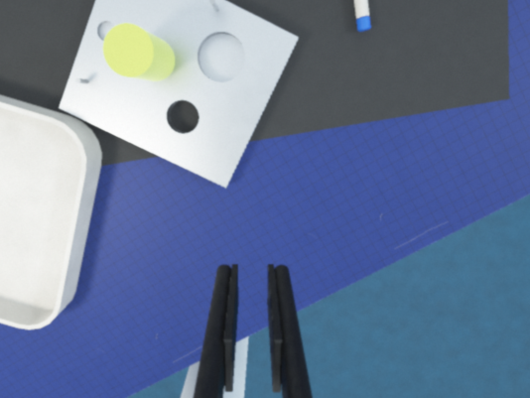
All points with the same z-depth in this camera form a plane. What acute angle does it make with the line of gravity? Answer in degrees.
74

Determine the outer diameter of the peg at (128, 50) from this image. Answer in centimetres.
3.7

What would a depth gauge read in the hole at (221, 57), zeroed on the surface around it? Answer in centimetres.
1.0

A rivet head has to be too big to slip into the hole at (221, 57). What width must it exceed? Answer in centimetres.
4.2

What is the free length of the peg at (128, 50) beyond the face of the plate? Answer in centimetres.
5.8

